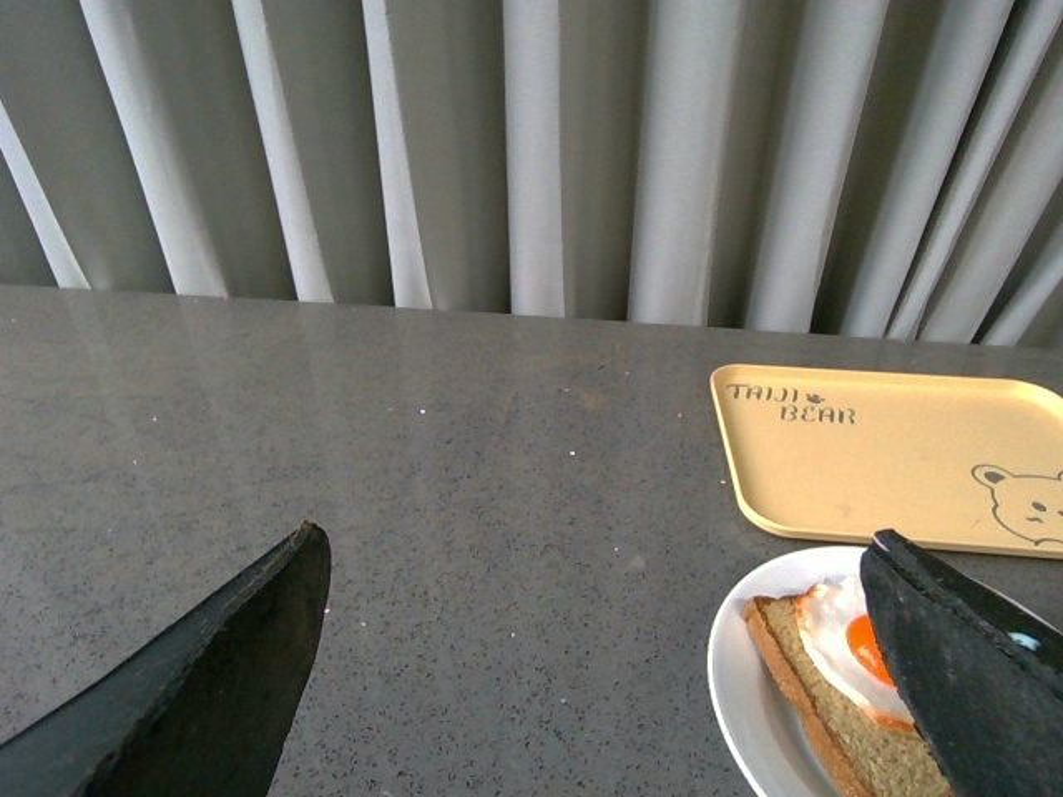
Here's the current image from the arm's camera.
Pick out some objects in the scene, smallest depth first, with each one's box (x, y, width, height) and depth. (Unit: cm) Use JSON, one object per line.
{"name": "bread slice", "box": [742, 596, 211, 201], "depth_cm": 28.0}
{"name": "white plate", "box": [708, 546, 157, 251], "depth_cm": 30.4}
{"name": "fried egg", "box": [796, 576, 118, 155], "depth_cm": 33.0}
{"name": "yellow tray", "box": [709, 364, 354, 194], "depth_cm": 50.6}
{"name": "gray curtain", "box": [0, 0, 1063, 347], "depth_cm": 62.1}

